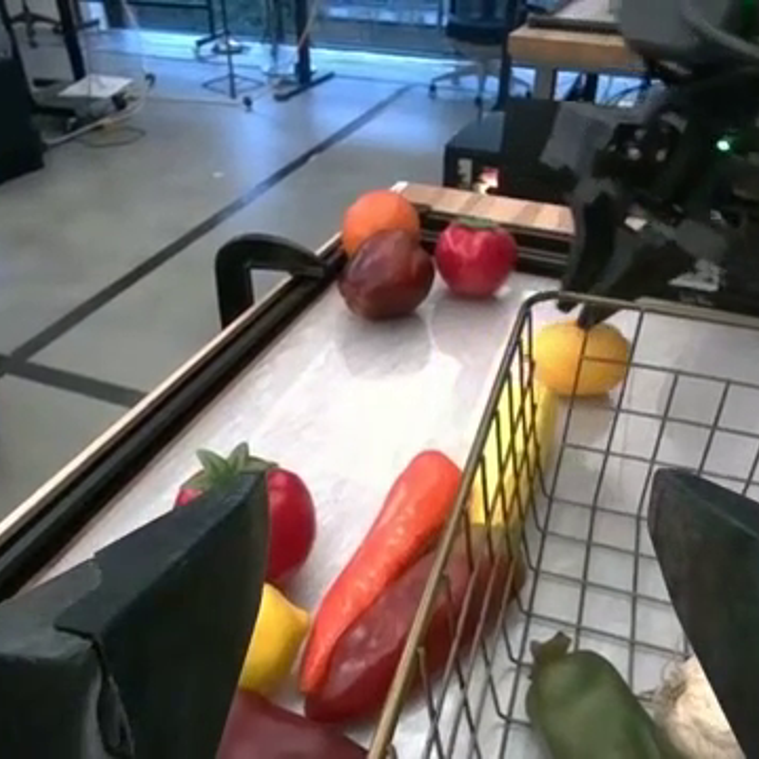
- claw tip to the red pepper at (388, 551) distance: 23.7 cm
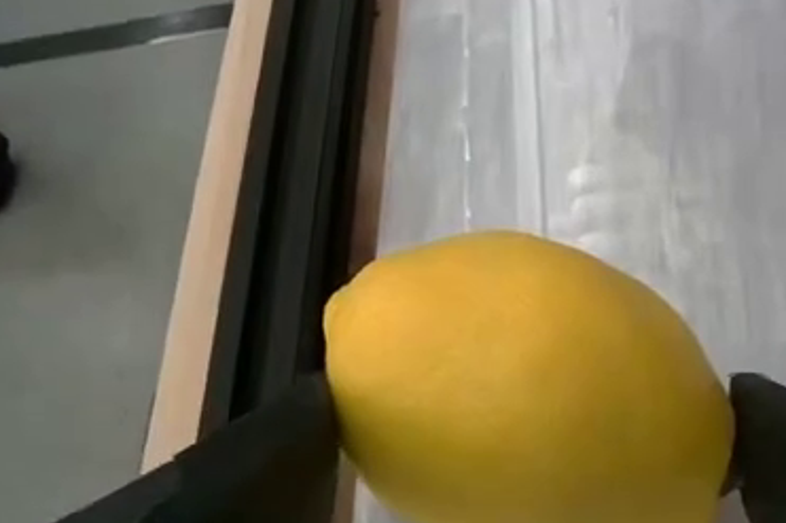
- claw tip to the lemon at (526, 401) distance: 1.9 cm
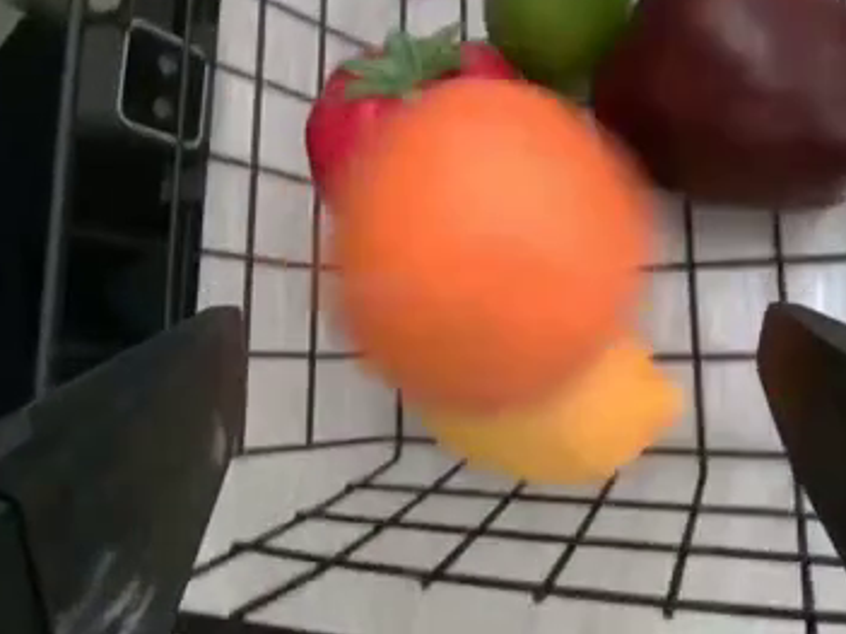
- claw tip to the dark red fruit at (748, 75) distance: 11.4 cm
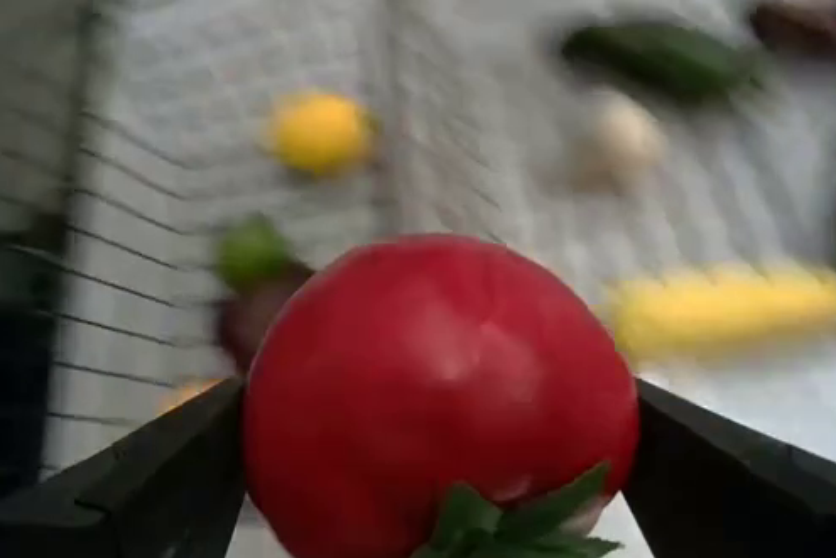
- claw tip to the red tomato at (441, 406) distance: 3.6 cm
